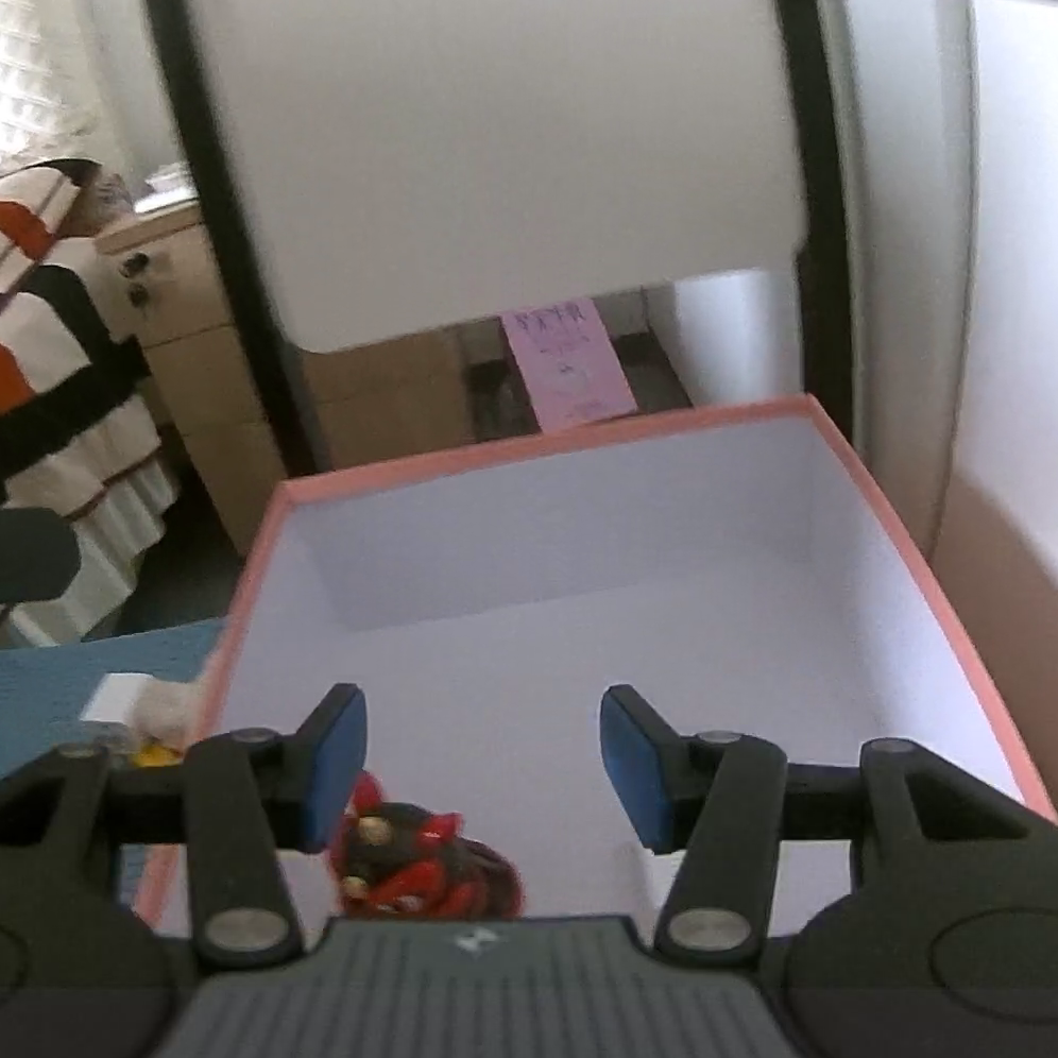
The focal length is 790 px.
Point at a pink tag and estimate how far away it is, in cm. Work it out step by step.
Location: (564, 354)
Edge pixels: (524, 379), (612, 346)
Apparent span = √((612 - 524)² + (379 - 346)²) = 94 px
Physical span ≈ 15.4 cm
Depth = focal length · physical span / apparent span = 790 · 15.4 / 94 = 129.4 cm
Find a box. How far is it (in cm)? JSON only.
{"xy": [712, 560], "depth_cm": 45.1}
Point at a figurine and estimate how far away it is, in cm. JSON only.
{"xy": [399, 857], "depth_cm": 26.6}
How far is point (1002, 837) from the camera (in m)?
0.066
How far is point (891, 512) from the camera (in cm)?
31.0
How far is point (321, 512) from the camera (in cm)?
42.9
